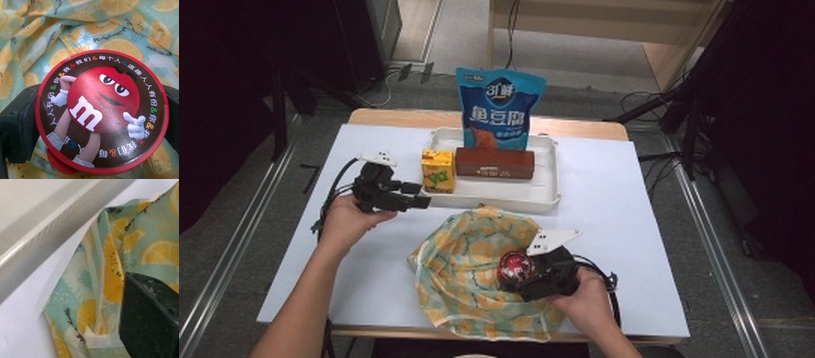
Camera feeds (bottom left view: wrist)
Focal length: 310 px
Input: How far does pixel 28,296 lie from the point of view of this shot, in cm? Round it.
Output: ~20 cm
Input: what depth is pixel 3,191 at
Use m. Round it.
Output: ~0.24 m
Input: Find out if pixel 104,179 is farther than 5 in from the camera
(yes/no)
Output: yes
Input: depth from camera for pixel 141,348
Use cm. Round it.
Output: ~10 cm
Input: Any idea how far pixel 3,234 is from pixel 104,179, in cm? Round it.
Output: ~9 cm
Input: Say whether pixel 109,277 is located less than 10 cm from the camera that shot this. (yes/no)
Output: no
